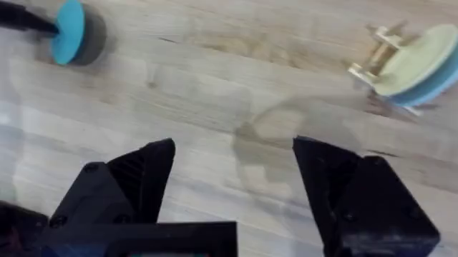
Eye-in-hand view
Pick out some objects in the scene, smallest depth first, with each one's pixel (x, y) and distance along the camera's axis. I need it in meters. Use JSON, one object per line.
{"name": "blue plate", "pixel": [425, 91], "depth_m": 0.324}
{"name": "yellow plate", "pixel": [413, 63], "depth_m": 0.344}
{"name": "blue plate", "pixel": [70, 21], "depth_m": 0.461}

